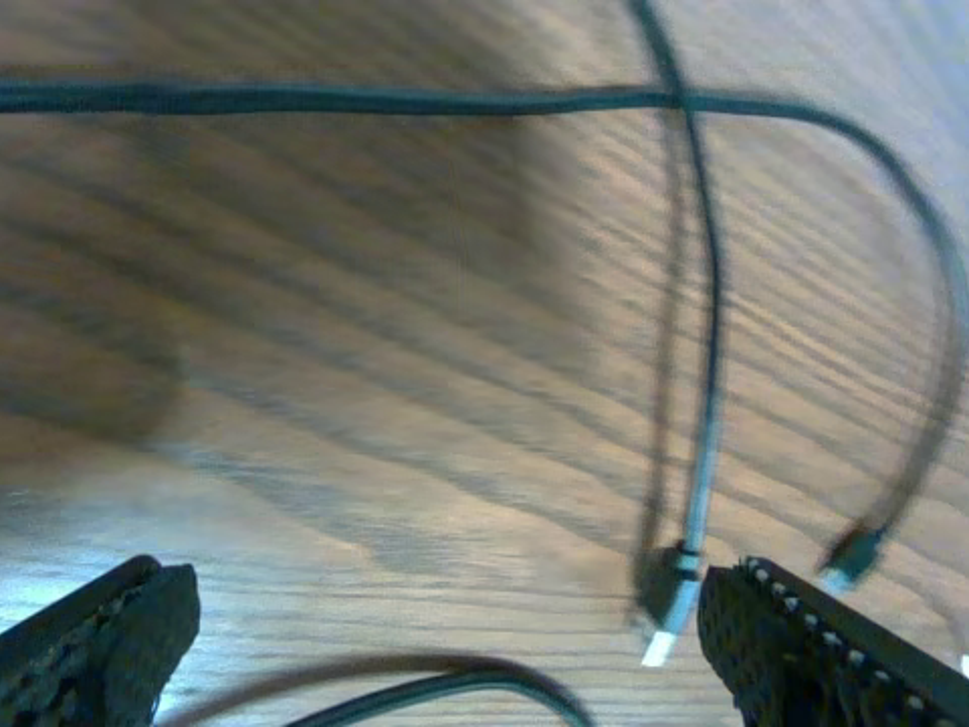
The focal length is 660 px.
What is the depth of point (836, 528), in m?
0.239
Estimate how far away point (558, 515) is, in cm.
17.1
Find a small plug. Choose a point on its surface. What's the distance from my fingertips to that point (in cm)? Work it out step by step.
Where the fingertips would meet: at (447, 595), depth ≈ 9.5 cm
Small plug: at (671, 572), depth ≈ 19.5 cm
Forward = object depth − fingertip depth = 19.5 − 9.5 = 10.0 cm
Right of the fingertips ≈ 6.6 cm
Down from the fingertips ≈ 2.9 cm
Straight-line distance = √(forward² + right² + down²) = √(10.0² + 6.6² + 2.9²) = 12.3 cm
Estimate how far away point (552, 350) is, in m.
0.164
